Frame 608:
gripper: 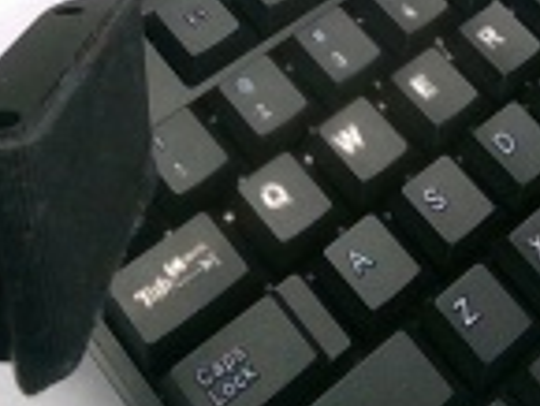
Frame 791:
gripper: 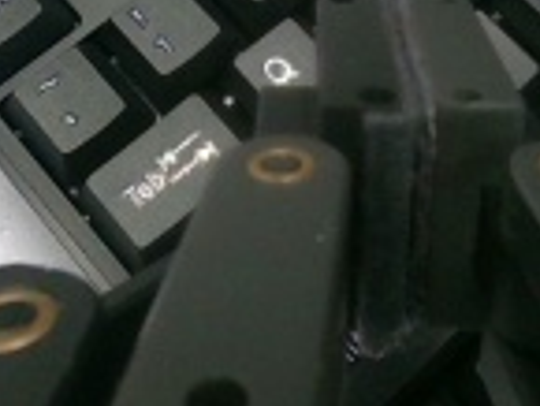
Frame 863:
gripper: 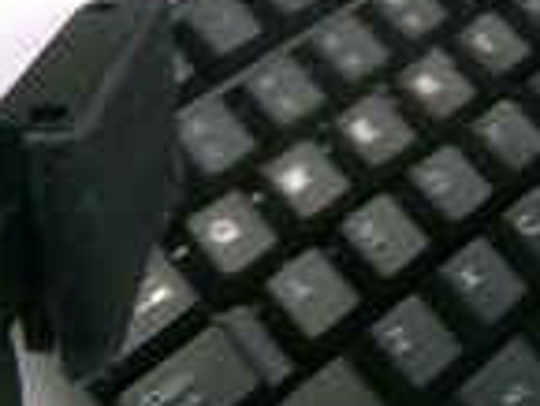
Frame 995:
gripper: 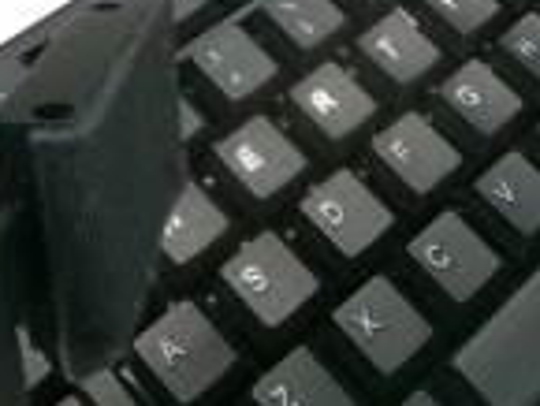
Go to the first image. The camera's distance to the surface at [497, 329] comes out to 141 mm.
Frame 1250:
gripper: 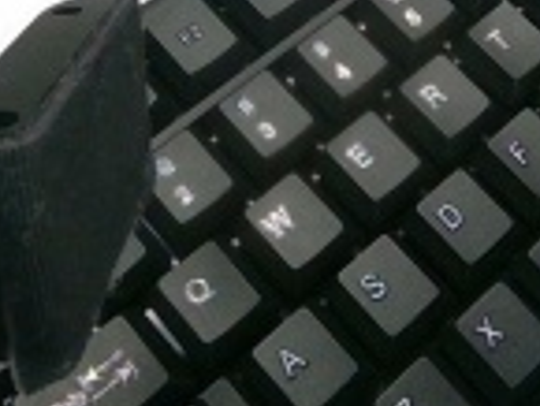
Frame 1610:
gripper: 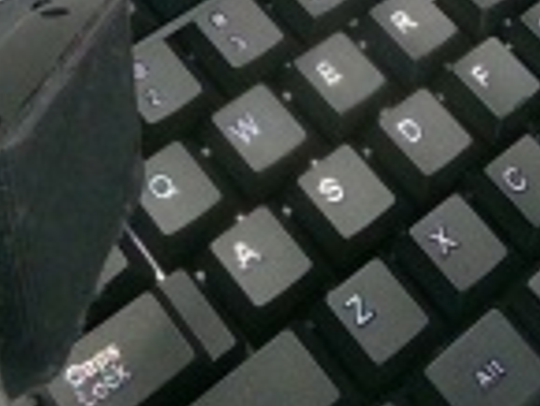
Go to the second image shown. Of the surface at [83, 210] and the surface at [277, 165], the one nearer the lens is the surface at [277, 165].
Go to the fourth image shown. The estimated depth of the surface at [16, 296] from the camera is 80 mm.
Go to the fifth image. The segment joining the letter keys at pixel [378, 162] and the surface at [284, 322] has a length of 33 mm.
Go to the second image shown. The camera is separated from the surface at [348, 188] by 76 mm.
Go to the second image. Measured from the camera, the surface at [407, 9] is 97 mm away.
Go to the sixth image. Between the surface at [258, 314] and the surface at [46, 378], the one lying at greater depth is the surface at [258, 314].
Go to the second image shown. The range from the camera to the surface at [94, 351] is 66 mm.
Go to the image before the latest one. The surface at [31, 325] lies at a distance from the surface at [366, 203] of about 73 mm.
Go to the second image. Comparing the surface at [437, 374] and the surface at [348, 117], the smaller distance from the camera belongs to the surface at [348, 117].
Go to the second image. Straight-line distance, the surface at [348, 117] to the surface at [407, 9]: 22 mm.
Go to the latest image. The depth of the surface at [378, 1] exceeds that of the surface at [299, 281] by 23 mm.
